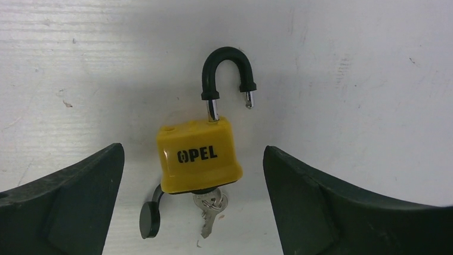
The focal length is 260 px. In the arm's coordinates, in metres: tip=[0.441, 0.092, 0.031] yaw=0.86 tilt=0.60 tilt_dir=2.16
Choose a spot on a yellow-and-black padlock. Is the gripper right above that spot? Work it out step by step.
Yellow-and-black padlock: pixel (200, 166)
Going straight down, the gripper lands at: (192, 149)
Offset right in the image: about 0.003 m
Offset up in the image: about -0.008 m
Image right, in the arm's axes = (cos(yaw), sin(yaw)) = (cos(0.86), sin(0.86)) = (0.652, 0.758)
Image up, in the arm's axes = (-sin(yaw), cos(yaw)) = (-0.758, 0.652)
Move = offset right * image right + offset up * image up = 0.003 * (0.652, 0.758) + (-0.008) * (-0.758, 0.652) = (0.008, -0.003) m
New position = tip + move = (0.441, 0.092) + (0.008, -0.003) = (0.449, 0.089) m
Distance to move = sqrt(0.008^2 + (-0.003)^2) = 0.009 m
Lined up (within 0.02 m)? 0.009 < 0.02, so yes
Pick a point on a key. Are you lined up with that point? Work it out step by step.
Key: pixel (211, 202)
Going straight down, the gripper lands at: (192, 149)
Offset right in the image: about 0.013 m
Offset up in the image: about -0.043 m
Image right, in the arm's axes = (cos(yaw), sin(yaw)) = (cos(0.86), sin(0.86)) = (0.652, 0.758)
Image up, in the arm's axes = (-sin(yaw), cos(yaw)) = (-0.758, 0.652)
Move = offset right * image right + offset up * image up = 0.013 * (0.652, 0.758) + (-0.043) * (-0.758, 0.652) = (0.041, -0.018) m
New position = tip + move = (0.441, 0.092) + (0.041, -0.018) = (0.482, 0.074) m
Distance to move = sqrt(0.041^2 + (-0.018)^2) = 0.045 m
Lined up (within 0.02 m)? 0.045 >= 0.02, so no
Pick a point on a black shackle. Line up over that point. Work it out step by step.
Black shackle: pixel (225, 54)
Going straight down, the gripper lands at: (192, 149)
Offset right in the image: about 0.021 m
Offset up in the image: about 0.052 m
Image right, in the arm's axes = (cos(yaw), sin(yaw)) = (cos(0.86), sin(0.86)) = (0.652, 0.758)
Image up, in the arm's axes = (-sin(yaw), cos(yaw)) = (-0.758, 0.652)
Move = offset right * image right + offset up * image up = 0.021 * (0.652, 0.758) + 0.052 * (-0.758, 0.652) = (-0.026, 0.050) m
New position = tip + move = (0.441, 0.092) + (-0.026, 0.050) = (0.415, 0.142) m
Distance to move = sqrt((-0.026)^2 + 0.050^2) = 0.056 m
Lined up already (within 0.02 m)? 0.056 >= 0.02, so no
